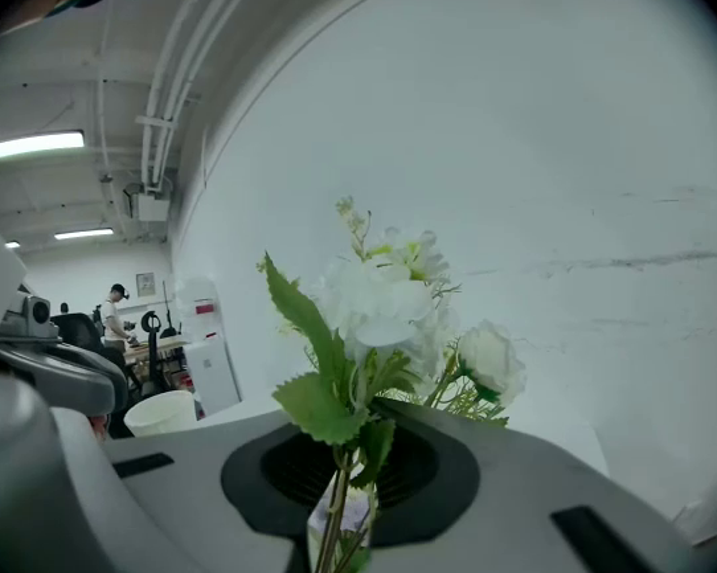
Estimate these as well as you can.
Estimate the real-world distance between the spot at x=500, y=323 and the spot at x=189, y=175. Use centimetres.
322.2 centimetres.

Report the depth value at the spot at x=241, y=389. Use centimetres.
130.2 centimetres.

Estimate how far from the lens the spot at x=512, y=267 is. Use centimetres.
31.2 centimetres.

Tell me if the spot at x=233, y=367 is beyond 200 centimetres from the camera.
No.

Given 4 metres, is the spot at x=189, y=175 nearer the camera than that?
Yes.

